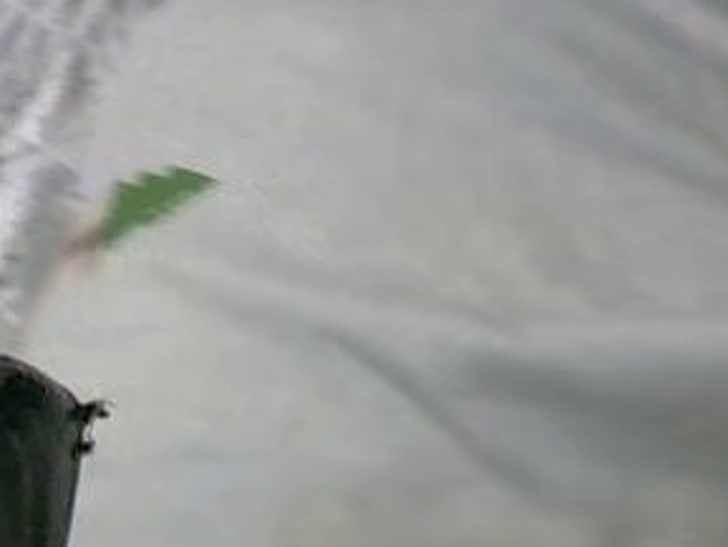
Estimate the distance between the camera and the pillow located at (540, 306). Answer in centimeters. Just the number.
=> 23.7
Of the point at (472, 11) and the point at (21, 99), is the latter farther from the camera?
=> Yep.
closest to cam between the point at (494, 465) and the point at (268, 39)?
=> point at (494, 465)
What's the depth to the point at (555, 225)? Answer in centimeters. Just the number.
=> 25.9
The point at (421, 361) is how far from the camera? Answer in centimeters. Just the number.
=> 23.2
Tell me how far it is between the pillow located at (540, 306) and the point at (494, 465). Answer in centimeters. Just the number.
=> 4.0
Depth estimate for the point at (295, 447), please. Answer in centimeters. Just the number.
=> 23.0
